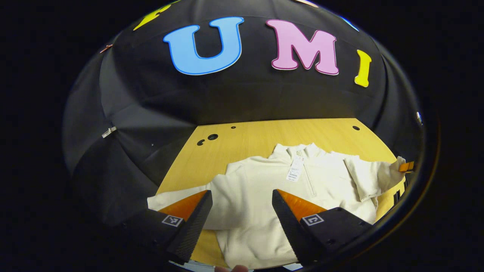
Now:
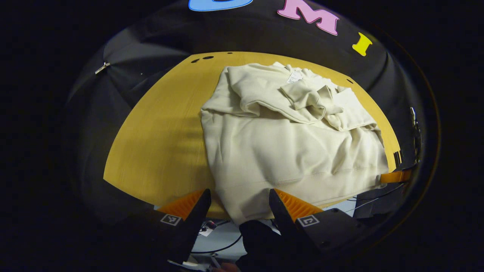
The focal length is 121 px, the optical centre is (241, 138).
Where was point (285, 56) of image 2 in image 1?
[287, 120]
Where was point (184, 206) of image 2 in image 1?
on the gripper
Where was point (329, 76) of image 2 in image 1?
[333, 136]
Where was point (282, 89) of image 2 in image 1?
hidden
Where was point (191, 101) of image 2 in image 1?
hidden
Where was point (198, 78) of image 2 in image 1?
[206, 176]
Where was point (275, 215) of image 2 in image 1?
on the gripper
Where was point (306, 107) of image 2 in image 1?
hidden
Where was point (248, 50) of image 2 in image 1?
[251, 120]
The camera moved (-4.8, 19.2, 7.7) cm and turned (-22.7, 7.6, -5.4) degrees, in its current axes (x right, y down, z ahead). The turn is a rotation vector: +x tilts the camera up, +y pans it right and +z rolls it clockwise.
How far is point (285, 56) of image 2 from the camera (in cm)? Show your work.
In image 1: (287, 120)
Lens distortion: too large to triangulate
Estimated depth ≈ 50.9 cm
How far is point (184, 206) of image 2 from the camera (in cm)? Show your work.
In image 1: it moves with the camera, so can't triangulate
Estimated depth ≈ 8.7 cm
